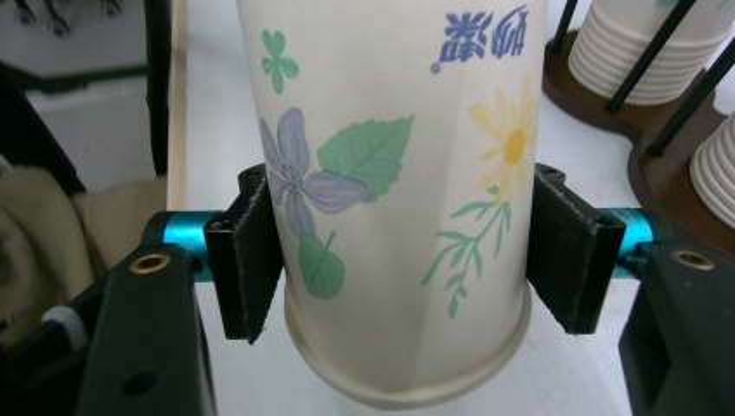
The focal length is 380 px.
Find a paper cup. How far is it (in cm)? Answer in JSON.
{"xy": [396, 82], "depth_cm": 6.0}
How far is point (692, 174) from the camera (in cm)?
19.2
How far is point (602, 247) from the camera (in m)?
0.072
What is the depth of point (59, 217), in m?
0.301
